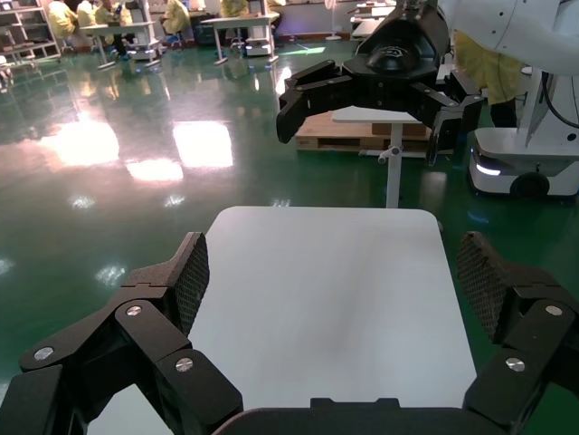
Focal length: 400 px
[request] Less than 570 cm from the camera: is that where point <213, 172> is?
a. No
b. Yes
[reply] b. Yes
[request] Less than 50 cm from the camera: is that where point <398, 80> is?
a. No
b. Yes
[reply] b. Yes
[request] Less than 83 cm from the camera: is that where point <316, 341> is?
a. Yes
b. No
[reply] a. Yes
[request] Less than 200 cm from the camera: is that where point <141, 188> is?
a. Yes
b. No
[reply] b. No
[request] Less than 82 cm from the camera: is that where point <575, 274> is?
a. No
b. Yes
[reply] a. No
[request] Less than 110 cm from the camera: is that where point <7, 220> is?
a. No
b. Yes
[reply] a. No
